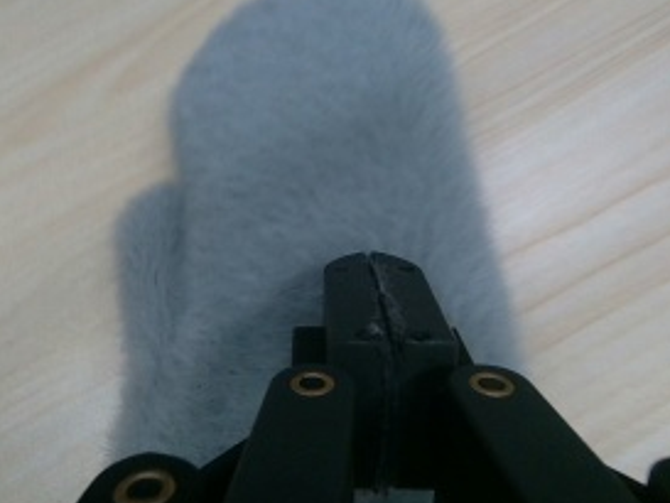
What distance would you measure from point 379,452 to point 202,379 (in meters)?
0.057

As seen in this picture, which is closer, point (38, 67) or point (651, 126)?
point (651, 126)

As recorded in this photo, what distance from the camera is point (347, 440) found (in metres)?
0.061

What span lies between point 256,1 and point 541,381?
151 millimetres

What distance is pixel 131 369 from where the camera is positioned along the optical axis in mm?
138

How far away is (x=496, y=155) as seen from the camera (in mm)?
156

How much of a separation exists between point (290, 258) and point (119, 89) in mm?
91

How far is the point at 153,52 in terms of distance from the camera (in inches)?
7.06

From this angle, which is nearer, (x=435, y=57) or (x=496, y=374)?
(x=496, y=374)

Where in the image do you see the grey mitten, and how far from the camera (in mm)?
(317, 177), 144 mm

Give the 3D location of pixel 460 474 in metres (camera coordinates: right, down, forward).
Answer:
(0.016, 0.029, 0.068)

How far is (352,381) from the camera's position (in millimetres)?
72

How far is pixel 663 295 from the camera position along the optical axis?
0.139 metres

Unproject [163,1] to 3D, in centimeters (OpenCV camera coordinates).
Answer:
(-6.1, -8.8, 18.8)

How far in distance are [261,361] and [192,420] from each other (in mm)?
20

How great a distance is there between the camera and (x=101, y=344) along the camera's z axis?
14.4cm

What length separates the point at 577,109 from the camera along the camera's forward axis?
160 millimetres

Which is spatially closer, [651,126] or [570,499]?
[570,499]
